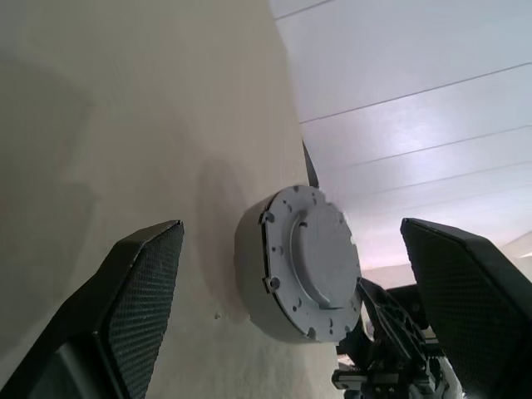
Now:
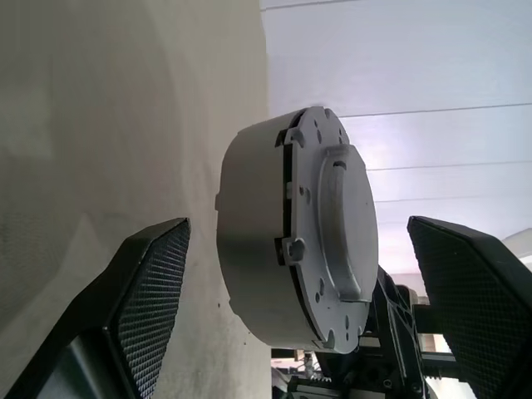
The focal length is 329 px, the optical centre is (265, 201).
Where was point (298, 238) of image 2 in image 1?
moved
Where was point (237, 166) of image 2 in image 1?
moved
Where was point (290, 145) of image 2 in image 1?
moved
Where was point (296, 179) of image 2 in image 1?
moved
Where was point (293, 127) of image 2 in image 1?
moved
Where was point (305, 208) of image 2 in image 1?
moved
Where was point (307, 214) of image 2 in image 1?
moved
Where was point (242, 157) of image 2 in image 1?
moved
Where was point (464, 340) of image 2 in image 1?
on the gripper
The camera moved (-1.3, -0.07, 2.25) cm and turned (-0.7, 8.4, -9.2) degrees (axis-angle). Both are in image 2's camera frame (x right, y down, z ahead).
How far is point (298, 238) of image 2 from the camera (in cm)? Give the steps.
Match in image 1: it moved, so can't triangulate
Depth by eye ≈ 8.2 cm
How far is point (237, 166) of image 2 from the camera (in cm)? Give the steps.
Match in image 1: it moved, so can't triangulate
Depth by eye ≈ 9.7 cm
